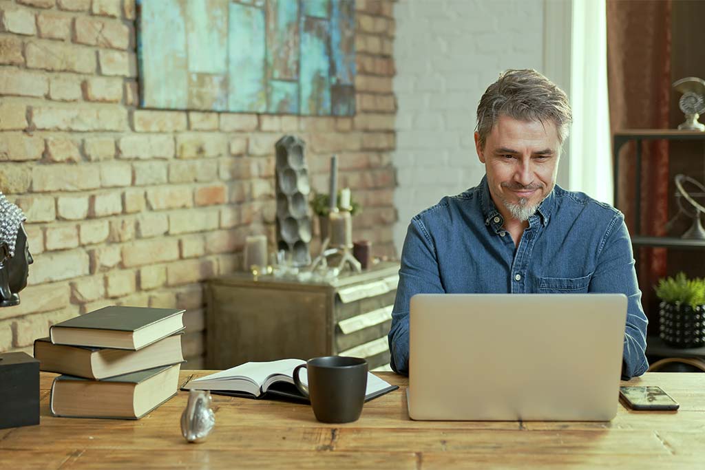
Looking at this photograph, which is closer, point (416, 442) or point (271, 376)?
point (416, 442)

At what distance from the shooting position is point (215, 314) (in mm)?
3084

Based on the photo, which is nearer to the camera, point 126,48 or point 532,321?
point 532,321

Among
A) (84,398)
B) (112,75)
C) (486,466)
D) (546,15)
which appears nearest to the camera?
(486,466)

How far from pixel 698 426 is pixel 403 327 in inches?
24.1

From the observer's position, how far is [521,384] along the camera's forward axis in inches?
53.8

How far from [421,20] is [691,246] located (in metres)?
1.65

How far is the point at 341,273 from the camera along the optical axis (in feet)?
10.2

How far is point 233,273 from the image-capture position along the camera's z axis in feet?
10.5

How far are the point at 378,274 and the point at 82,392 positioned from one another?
1.81m

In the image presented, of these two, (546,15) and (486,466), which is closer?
(486,466)

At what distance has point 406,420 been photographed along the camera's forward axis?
142 centimetres

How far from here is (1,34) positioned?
2357mm

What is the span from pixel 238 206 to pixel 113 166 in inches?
24.8

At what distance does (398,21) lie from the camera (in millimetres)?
4145

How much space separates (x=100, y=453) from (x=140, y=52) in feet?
5.83

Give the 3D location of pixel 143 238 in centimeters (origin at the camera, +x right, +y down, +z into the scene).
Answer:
(-69, 1, 287)

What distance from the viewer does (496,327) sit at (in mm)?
1330

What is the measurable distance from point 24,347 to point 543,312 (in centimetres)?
170

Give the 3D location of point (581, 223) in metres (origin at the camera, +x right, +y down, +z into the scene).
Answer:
(0.52, -0.03, 1.95)

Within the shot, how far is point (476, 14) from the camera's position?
3.98 m

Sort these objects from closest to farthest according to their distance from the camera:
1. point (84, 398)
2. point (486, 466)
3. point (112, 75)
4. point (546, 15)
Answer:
1. point (486, 466)
2. point (84, 398)
3. point (112, 75)
4. point (546, 15)

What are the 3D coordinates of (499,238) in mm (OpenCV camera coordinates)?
(334, 8, 1961)
